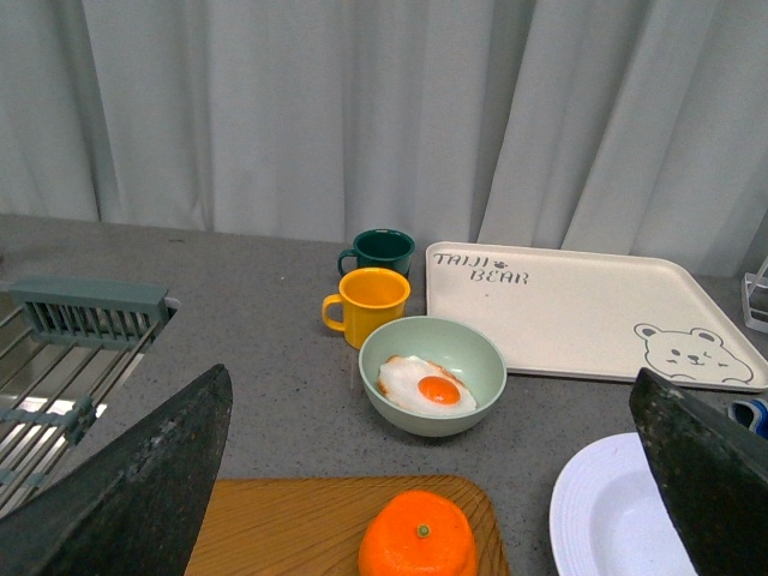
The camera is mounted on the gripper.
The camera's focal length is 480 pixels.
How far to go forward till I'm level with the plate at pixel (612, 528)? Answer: Something like 14.7 cm.
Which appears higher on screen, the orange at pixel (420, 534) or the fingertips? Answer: The fingertips are higher in the picture.
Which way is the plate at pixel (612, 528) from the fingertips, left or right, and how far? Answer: Looks like 16.7 cm to the right.
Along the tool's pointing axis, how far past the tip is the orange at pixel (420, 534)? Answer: 9.7 cm along the approach axis.
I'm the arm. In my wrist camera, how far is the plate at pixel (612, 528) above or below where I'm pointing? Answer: Target offset 27.2 cm down.
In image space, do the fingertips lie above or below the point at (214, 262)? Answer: In the photo, the fingertips are below the point at (214, 262).
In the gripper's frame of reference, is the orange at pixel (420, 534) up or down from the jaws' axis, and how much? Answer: It's 20.1 cm down in the gripper's frame.
